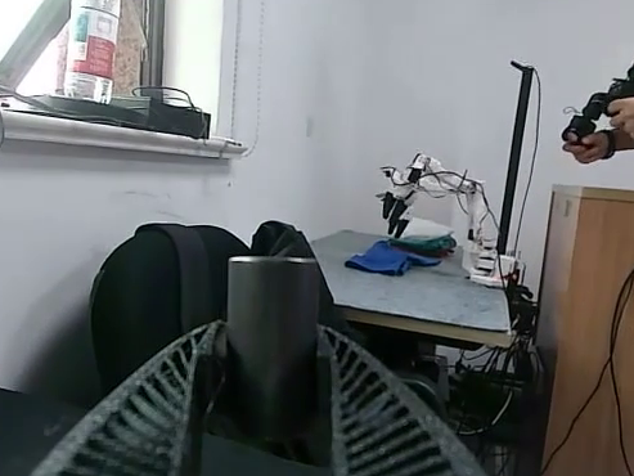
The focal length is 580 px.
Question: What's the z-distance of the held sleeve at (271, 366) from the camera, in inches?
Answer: 5 in

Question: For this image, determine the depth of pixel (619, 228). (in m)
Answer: 0.95 m

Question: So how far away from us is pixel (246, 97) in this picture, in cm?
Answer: 132 cm

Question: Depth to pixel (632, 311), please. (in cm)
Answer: 96 cm

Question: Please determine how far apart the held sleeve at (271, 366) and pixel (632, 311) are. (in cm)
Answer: 98 cm

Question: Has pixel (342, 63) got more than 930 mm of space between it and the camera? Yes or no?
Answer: yes

